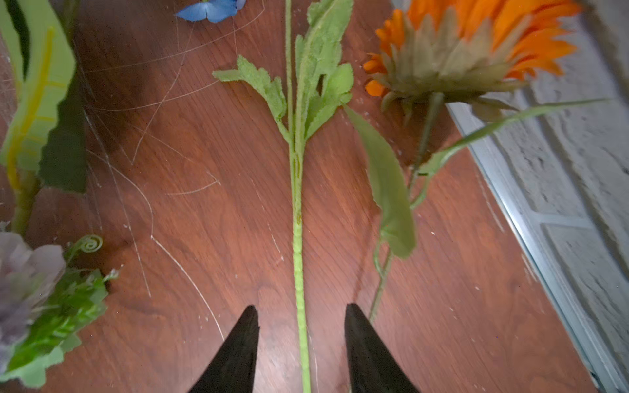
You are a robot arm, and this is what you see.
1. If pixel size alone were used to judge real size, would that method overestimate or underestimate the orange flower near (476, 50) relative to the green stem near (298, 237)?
Overestimate
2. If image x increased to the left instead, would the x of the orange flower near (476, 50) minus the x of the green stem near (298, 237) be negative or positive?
Negative
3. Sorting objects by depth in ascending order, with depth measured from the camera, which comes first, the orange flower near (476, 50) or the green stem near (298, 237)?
The orange flower
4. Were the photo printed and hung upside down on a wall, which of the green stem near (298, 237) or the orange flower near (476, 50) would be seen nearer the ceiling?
The green stem
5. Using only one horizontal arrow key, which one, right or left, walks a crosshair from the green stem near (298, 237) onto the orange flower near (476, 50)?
Right
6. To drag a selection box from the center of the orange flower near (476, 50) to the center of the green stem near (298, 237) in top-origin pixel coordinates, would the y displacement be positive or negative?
Positive
